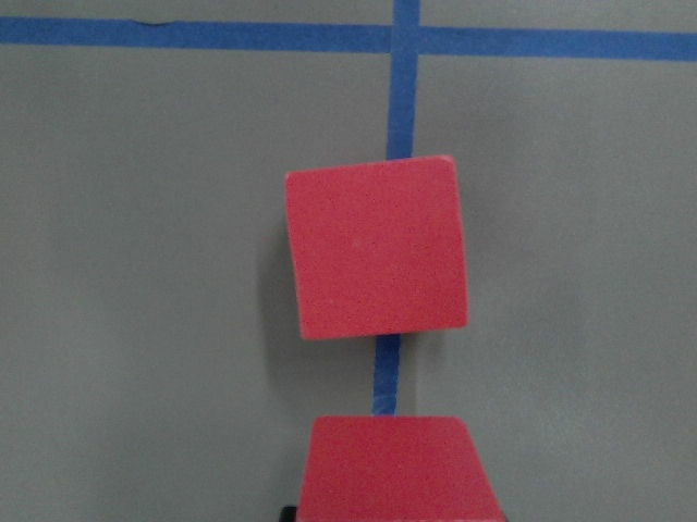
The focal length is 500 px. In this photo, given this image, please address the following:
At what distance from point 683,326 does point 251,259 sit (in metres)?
0.170

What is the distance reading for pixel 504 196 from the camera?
192mm

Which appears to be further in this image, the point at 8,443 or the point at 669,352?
the point at 8,443

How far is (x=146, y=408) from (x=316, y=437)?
98mm

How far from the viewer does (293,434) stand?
0.207 meters

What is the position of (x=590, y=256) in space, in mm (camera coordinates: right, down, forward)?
(93, -1, 192)

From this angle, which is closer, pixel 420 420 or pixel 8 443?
pixel 420 420

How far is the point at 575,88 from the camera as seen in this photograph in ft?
0.611

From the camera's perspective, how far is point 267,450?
208mm

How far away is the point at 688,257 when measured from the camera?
0.191 metres

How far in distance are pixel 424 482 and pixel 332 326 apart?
49 mm

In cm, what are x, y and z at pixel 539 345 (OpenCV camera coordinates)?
(7.5, 3.4, 19.7)

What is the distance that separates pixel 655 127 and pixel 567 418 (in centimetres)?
11.6

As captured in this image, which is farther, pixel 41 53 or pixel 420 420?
pixel 41 53

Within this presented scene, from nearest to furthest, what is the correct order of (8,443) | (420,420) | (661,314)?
(420,420)
(661,314)
(8,443)

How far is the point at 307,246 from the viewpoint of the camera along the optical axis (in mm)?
148

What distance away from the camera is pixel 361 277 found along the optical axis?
148mm

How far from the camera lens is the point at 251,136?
195 mm

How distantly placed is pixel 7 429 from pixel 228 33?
190 millimetres

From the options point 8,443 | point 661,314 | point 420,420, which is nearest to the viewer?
point 420,420

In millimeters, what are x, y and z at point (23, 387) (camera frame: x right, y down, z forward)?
(-138, 55, 212)

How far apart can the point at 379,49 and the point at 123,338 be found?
154 mm

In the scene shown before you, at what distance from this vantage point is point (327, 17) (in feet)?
0.618
